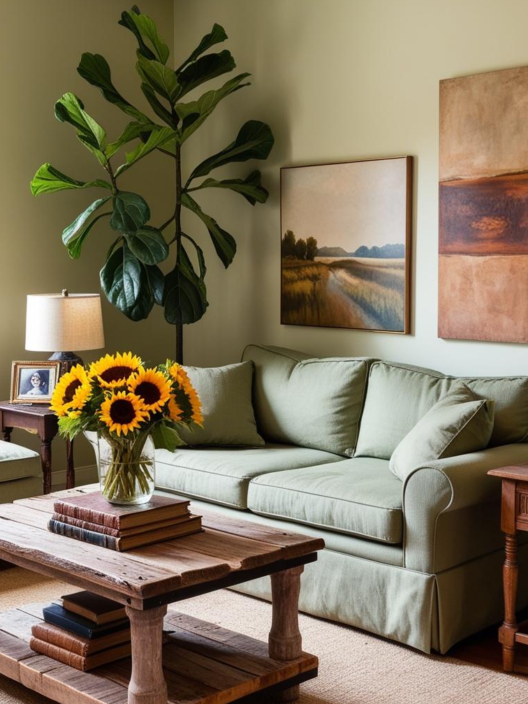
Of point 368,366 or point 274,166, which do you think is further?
point 274,166

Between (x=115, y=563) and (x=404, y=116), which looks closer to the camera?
(x=115, y=563)

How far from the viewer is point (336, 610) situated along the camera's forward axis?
345cm

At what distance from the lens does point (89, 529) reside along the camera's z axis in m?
2.75

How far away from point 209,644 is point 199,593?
51 centimetres

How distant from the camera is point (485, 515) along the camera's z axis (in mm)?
3346

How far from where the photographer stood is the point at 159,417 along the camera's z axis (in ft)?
8.96

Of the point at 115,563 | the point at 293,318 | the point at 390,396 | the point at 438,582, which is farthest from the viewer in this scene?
the point at 293,318

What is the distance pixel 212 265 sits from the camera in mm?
5410

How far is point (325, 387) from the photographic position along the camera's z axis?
427 cm

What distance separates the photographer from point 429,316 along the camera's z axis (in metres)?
4.34

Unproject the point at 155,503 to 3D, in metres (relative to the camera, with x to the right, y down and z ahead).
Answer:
(-0.33, 0.46, 2.83)

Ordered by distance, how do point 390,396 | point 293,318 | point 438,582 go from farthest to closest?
1. point 293,318
2. point 390,396
3. point 438,582

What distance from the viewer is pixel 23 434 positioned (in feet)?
16.2

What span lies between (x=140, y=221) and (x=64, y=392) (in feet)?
5.91

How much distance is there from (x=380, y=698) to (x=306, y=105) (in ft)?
10.0

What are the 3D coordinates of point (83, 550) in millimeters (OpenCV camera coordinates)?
(-519, 569, 2665)

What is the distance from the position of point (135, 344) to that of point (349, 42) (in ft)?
6.74

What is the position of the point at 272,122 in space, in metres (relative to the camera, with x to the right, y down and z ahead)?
(0.04, -1.22, 5.01)

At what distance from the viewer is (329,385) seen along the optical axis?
427 centimetres

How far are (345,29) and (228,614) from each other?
2.84 metres

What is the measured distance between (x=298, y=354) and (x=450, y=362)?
782mm

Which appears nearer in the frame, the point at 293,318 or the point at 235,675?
the point at 235,675
